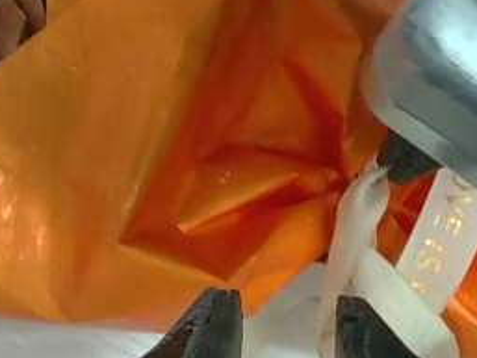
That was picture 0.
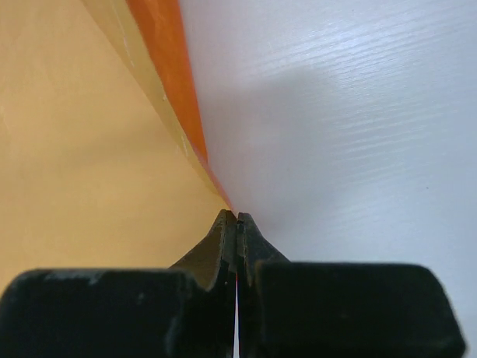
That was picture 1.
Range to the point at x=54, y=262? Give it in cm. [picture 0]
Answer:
It's 19.5 cm away.
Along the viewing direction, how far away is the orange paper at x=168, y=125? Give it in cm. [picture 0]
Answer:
19.8 cm, roughly.
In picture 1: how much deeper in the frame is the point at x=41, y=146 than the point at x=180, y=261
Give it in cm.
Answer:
That's about 10.8 cm.
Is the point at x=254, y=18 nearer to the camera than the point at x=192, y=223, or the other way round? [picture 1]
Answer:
The point at x=254, y=18 is nearer the lens.
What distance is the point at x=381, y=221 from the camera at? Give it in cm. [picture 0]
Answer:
The camera is 25.9 cm from the point at x=381, y=221.
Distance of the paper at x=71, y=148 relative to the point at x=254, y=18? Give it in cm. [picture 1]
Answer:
approx 13.3 cm
